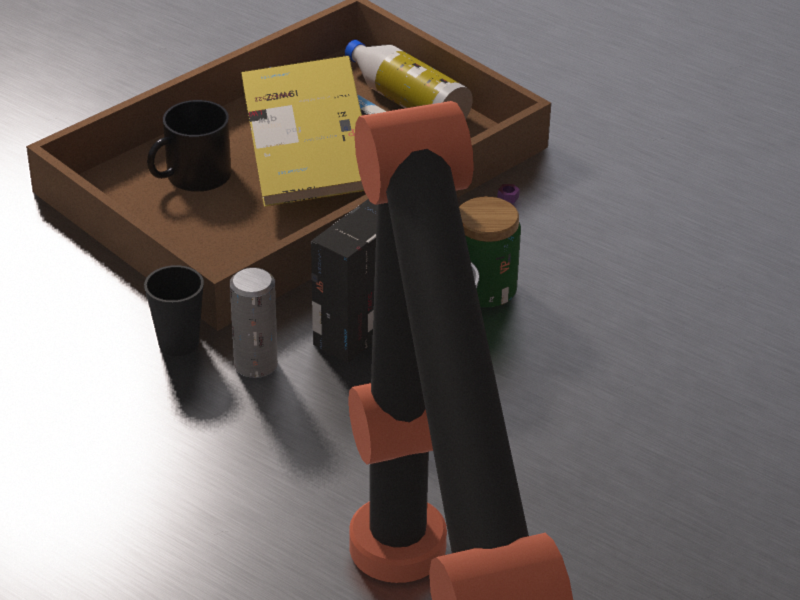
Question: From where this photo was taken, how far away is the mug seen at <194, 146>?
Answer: About 255 cm

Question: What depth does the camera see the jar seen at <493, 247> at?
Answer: About 235 cm

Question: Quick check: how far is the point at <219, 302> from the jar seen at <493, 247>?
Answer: About 34 cm

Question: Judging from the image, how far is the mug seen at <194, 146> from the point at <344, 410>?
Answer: About 49 cm

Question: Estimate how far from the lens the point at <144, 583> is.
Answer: About 205 cm

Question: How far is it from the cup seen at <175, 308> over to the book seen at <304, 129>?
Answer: About 40 cm

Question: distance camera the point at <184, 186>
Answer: About 260 cm

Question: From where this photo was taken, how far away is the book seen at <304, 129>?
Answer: About 257 cm

